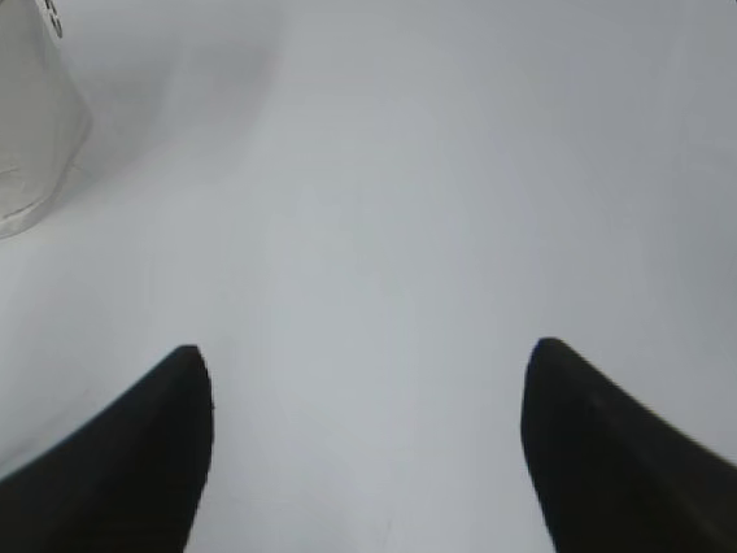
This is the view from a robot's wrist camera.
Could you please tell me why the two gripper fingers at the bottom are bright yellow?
They're actually black, not yellow.
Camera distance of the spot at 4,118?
37.5 centimetres
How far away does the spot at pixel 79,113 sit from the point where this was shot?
46.3 centimetres
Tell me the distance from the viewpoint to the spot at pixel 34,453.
35.3 centimetres
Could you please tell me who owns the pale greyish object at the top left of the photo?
Sorry, the photo can't show that.
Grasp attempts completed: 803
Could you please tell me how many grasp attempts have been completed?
803 grasp attempts
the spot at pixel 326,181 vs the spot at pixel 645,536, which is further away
the spot at pixel 326,181
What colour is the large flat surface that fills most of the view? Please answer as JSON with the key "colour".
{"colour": "light grey"}
